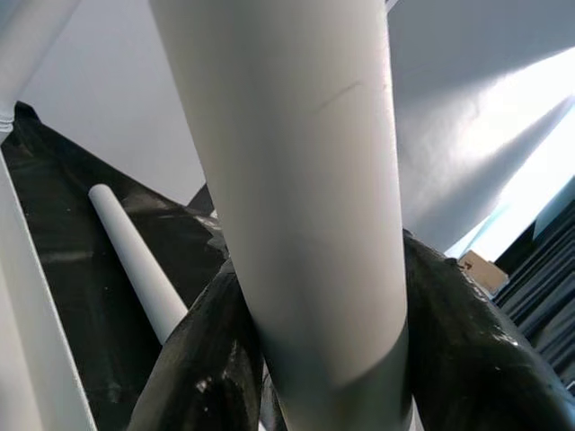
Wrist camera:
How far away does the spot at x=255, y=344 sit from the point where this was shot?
Approximately 6.8 centimeters.
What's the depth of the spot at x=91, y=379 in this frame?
Around 23.2 centimeters.
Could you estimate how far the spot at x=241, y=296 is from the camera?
Maybe 7.1 centimeters.
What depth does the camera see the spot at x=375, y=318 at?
Looks like 6.1 centimeters.
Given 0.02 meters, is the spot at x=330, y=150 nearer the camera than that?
No
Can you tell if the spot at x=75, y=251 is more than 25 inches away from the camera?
No
